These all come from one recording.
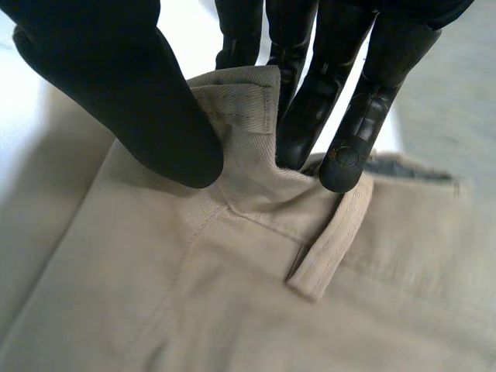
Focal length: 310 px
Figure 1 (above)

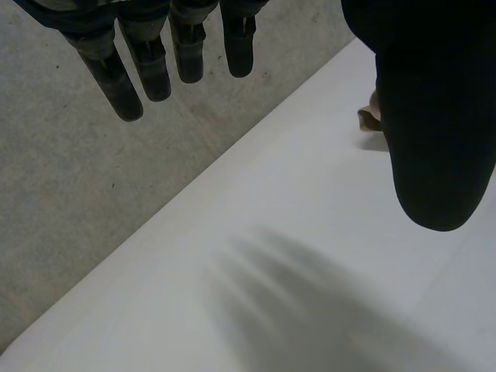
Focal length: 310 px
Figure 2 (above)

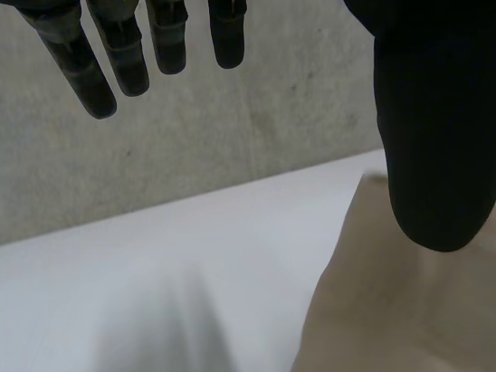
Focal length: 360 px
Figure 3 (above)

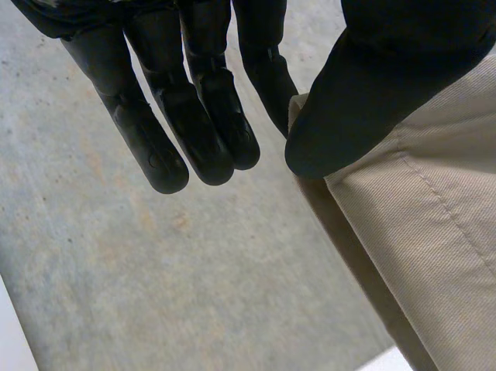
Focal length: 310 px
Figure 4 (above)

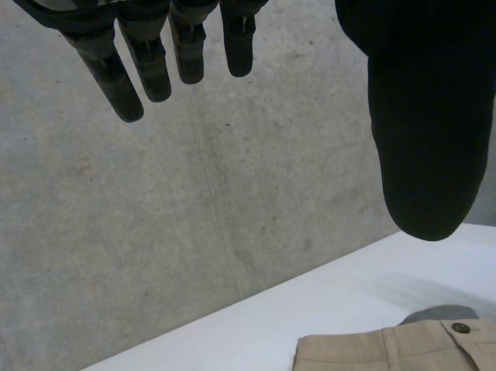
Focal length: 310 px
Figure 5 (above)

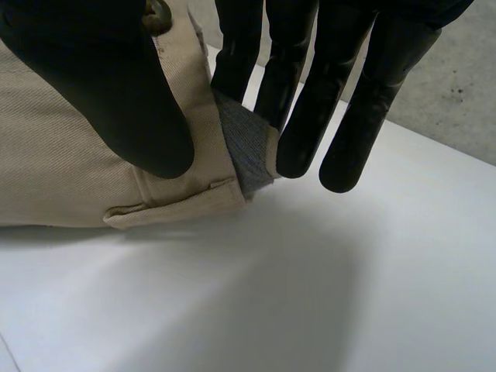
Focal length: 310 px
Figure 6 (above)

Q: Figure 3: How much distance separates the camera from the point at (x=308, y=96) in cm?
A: About 66 centimeters.
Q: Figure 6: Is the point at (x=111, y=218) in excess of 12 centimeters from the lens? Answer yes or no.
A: Yes.
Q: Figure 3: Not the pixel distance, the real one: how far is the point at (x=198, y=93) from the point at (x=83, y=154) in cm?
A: About 21 centimeters.
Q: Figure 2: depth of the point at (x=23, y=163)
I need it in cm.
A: About 53 centimeters.
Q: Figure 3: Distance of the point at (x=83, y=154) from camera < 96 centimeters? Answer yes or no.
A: Yes.
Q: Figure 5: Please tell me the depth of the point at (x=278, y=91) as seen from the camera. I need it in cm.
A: About 79 centimeters.
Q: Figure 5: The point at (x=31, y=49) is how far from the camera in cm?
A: About 59 centimeters.
